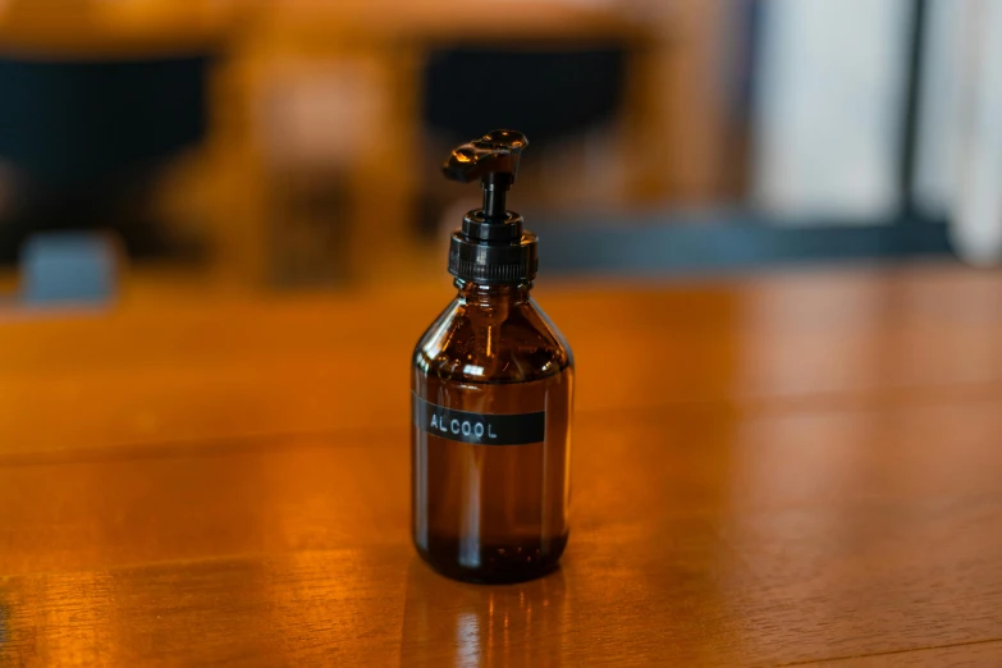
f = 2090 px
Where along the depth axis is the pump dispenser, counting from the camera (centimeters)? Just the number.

74.8

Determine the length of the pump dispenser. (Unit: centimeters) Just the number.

16.1

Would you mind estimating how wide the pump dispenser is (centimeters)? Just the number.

5.7

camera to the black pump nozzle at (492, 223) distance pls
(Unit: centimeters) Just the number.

73.1

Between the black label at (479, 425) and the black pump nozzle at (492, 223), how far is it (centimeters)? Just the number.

7.3

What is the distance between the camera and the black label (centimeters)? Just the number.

74.7

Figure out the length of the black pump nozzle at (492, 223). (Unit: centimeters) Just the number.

5.2

